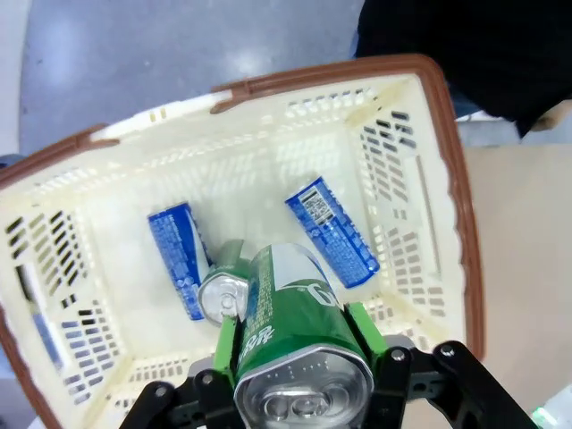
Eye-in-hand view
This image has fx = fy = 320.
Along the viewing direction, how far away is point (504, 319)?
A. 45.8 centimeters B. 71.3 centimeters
A
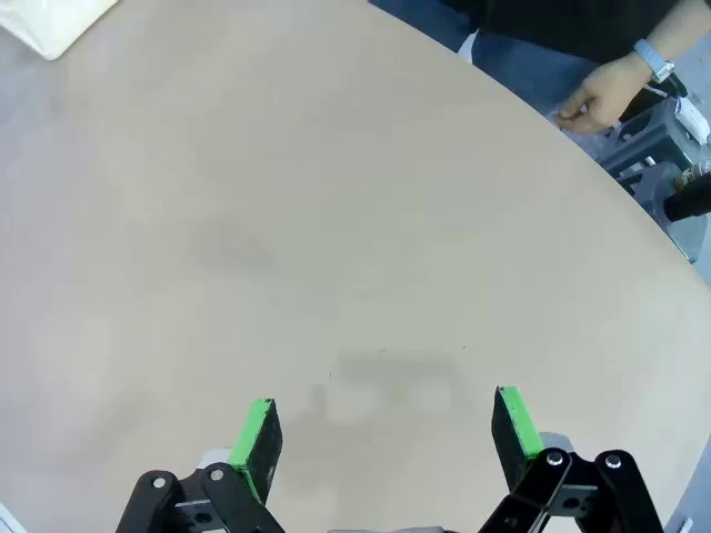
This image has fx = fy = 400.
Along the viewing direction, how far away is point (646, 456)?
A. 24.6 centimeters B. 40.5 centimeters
A
